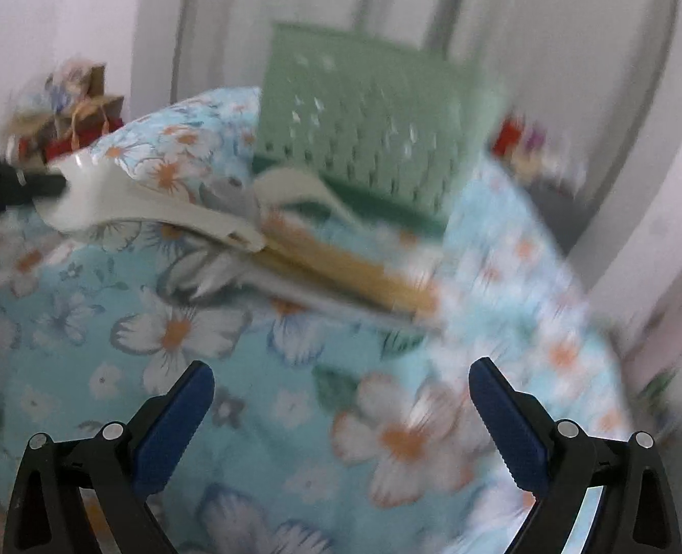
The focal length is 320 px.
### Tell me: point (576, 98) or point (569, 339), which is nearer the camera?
Point (569, 339)

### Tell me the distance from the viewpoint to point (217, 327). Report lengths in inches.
Around 5.6 inches

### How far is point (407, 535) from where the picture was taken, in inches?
Around 3.6 inches

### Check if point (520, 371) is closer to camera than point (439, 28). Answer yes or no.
Yes

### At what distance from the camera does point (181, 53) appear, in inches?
Around 39.8 inches

